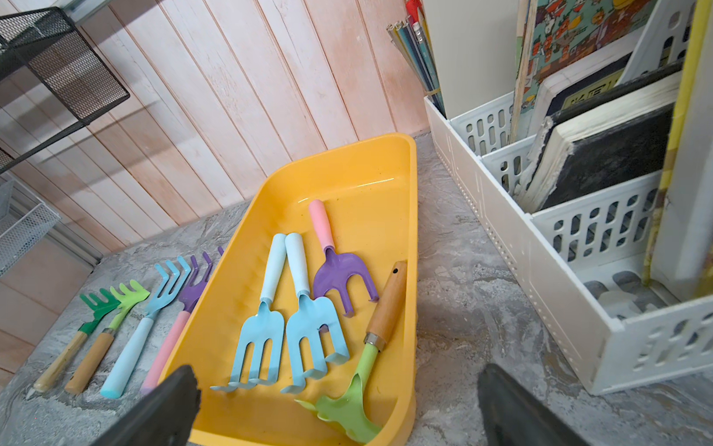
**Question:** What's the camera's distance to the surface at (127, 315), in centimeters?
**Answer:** 50.7 centimeters

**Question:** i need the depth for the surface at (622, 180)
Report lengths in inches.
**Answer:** 9.5 inches

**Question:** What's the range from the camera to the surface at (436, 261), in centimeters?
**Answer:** 33.6 centimeters

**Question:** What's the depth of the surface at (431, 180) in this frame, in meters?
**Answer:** 0.427 meters

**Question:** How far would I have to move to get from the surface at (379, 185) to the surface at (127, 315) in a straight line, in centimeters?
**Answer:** 49.5 centimeters

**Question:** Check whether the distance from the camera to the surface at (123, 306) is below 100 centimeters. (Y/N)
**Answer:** Y

